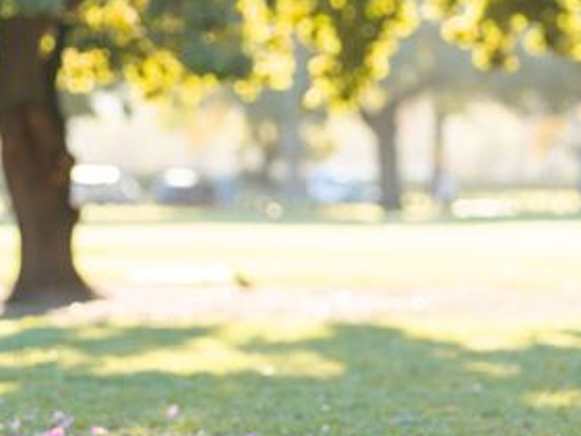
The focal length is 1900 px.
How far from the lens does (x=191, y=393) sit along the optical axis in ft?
40.0

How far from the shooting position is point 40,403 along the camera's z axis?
1140 cm

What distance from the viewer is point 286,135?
2656 inches

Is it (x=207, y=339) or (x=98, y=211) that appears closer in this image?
(x=207, y=339)

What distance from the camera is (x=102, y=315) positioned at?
19886 millimetres

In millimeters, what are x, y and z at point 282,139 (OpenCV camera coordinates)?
(-342, -3251, 78796)

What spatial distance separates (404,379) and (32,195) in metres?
8.96

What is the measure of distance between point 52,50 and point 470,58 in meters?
41.1

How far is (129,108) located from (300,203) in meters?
43.1

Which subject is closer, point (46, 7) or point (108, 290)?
point (46, 7)

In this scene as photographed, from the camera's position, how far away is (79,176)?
246 ft

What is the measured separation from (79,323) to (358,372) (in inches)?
216

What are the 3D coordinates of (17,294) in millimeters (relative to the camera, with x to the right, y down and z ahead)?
(-3102, 874, 21526)

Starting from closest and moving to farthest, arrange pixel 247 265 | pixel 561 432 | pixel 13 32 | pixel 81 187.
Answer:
pixel 561 432
pixel 13 32
pixel 247 265
pixel 81 187

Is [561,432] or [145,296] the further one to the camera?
[145,296]

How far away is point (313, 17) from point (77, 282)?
4416mm

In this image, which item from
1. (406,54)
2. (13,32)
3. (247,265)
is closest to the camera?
(13,32)

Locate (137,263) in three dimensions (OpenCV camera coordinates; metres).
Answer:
(-2.40, 0.72, 29.77)

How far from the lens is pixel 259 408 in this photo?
11427 millimetres

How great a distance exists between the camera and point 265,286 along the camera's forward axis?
24479 mm

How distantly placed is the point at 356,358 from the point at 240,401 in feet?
11.0

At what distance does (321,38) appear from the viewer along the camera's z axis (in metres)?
23.7

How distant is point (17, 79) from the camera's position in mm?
20697
